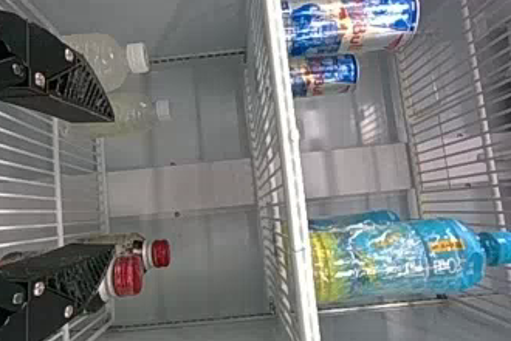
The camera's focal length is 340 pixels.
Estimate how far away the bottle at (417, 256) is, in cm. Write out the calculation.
True size ~ 6.2 cm
Endpoints: (415, 223), (420, 292)
Apparent size = sqrt((420 - 415)**2 + (292 - 223)**2) = 69 px
Distance = focal length * true size / apparent size = 340 * 6.2 / 69 = 30.6 cm
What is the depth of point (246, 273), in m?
0.601
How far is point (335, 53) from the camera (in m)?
0.331
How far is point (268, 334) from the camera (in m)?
0.488
